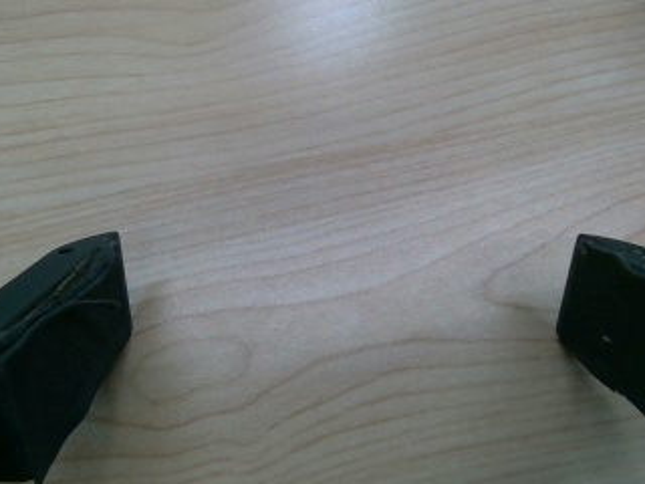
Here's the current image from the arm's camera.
The spot at pixel column 402, row 372 sits 9 cm from the camera.
The distance separating the spot at pixel column 202, row 101 and the spot at pixel column 379, row 128 is roughly 5 cm.
The depth of the spot at pixel column 156, row 273 is 10 cm.
Depth comparison of the spot at pixel column 365, row 43 and the spot at pixel column 148, row 186: the farther is the spot at pixel column 365, row 43.
The distance from the camera to the spot at pixel column 202, row 101 comes out to 12 cm.
The spot at pixel column 484, row 172 sits 11 cm from the camera.
